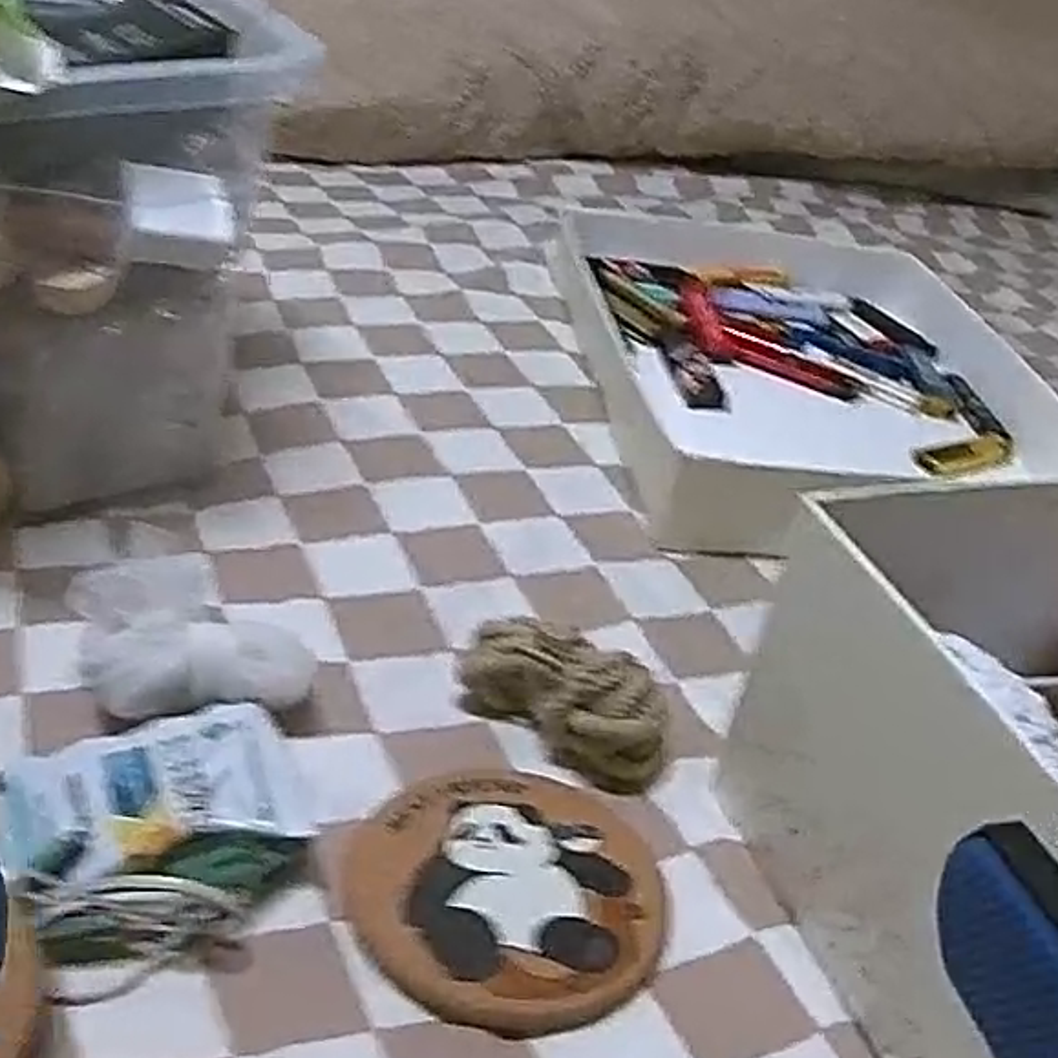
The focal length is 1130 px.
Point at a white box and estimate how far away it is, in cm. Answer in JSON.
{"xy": [722, 477], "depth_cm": 47.5}
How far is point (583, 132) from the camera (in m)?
0.919
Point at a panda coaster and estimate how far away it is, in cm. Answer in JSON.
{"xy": [508, 899], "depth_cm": 31.2}
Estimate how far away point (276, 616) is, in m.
0.420
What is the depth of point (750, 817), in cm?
35.1
